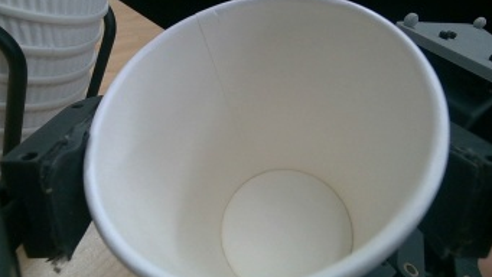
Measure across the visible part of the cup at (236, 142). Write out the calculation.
Physical size: about 7.9 cm
Opposite edges: (88, 142), (447, 142)
Size in the image = 447 - 88 = 359 px
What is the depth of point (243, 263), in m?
0.11
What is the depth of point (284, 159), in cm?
12.5
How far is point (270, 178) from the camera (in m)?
0.13
